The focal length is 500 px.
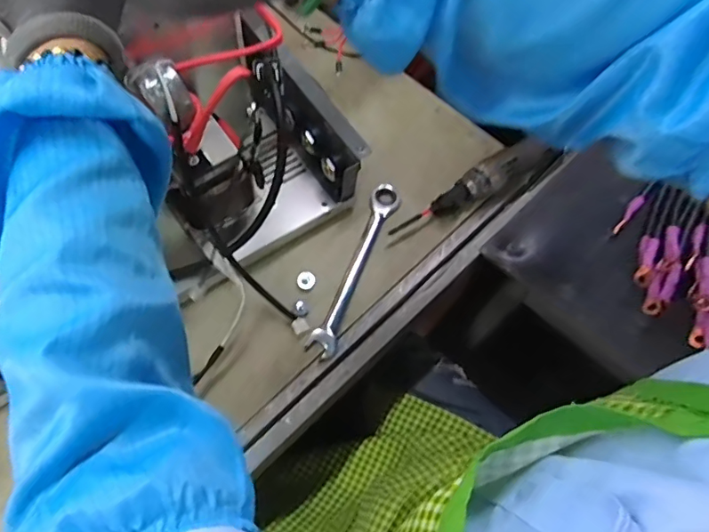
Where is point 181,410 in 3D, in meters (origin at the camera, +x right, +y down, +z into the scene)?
(-0.079, 0.066, 0.218)

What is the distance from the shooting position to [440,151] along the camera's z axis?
2.123 feet

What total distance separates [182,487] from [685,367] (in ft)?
0.952

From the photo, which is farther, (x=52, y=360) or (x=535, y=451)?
(x=535, y=451)

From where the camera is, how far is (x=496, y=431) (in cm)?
63.2

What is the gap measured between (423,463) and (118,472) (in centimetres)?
45.1

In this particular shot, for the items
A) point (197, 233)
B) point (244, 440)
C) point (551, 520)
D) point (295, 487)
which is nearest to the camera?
point (551, 520)

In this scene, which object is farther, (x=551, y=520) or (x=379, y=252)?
(x=379, y=252)

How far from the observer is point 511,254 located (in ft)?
1.960

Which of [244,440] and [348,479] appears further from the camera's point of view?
[348,479]

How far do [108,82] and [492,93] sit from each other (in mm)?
221

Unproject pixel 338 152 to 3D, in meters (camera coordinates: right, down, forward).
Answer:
(-0.021, -0.128, 0.574)

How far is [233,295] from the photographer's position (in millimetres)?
565

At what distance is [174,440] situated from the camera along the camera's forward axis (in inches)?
8.46

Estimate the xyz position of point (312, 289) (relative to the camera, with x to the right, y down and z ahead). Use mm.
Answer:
(-50, 27, 568)

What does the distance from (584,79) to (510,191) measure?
0.330 m

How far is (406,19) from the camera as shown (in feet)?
0.827

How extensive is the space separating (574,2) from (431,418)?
518 mm

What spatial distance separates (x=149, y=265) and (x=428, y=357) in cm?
56.0

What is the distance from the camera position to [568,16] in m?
0.269

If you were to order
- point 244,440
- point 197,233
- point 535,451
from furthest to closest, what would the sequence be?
point 197,233 → point 244,440 → point 535,451

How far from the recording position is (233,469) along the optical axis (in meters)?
0.220

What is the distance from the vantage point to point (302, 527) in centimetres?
61.2
